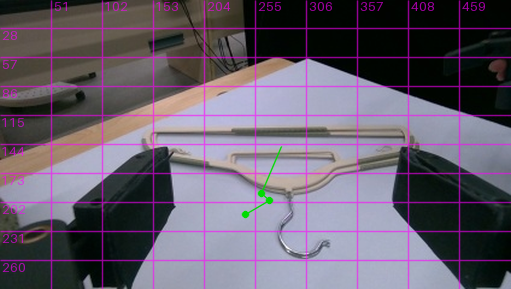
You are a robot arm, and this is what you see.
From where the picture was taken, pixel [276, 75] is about 23.0 in away.
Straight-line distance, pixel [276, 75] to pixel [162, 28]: 44.3 in.
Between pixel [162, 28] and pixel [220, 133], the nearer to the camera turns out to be pixel [220, 133].
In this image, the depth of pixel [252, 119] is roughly 17.7 in.
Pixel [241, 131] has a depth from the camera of 16.2 in.
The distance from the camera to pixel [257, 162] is 14.5 in.
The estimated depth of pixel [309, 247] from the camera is 10.6 in.
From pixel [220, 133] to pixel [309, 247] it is 8.7 in.
